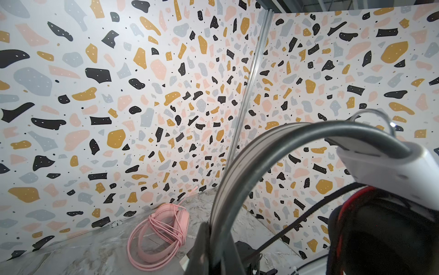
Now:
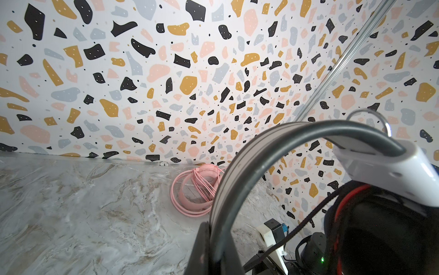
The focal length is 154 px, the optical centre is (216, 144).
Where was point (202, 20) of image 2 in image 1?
[109, 80]
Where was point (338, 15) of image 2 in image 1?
[233, 45]
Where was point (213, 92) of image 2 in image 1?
[146, 136]
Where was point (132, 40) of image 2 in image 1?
[33, 119]
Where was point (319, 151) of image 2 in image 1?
hidden
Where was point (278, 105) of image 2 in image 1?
[214, 125]
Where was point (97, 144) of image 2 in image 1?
[20, 238]
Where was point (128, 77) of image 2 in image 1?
[39, 155]
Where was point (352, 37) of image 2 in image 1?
[251, 57]
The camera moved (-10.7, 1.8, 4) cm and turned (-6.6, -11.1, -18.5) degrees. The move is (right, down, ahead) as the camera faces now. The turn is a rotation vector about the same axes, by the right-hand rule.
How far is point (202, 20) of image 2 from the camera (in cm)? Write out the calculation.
Match in image 1: (109, 80)
Lens distortion: small, but non-square pixels can throw off triangulation
Depth ≈ 43.1 cm
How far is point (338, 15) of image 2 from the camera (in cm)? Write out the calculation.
Match in image 1: (233, 45)
Lens distortion: small, but non-square pixels can throw off triangulation
Depth ≈ 57.7 cm
